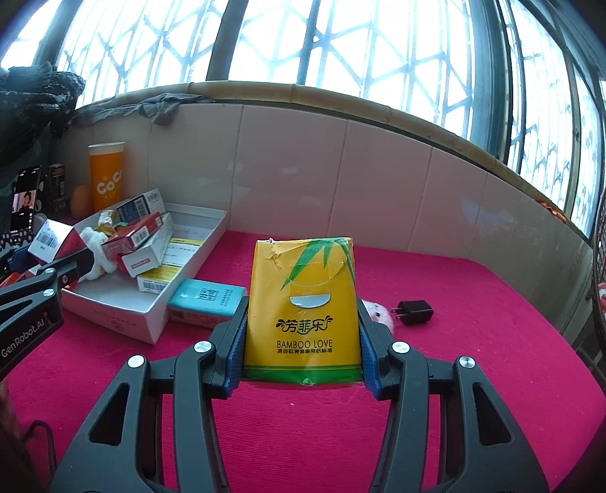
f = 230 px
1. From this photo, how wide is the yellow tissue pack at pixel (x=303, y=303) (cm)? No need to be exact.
5 cm
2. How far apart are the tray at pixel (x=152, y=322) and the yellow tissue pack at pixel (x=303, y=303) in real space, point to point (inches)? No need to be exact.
6 in
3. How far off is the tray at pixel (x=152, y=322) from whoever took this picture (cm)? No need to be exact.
17 cm
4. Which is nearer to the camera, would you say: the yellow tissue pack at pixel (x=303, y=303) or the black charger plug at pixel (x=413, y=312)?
the yellow tissue pack
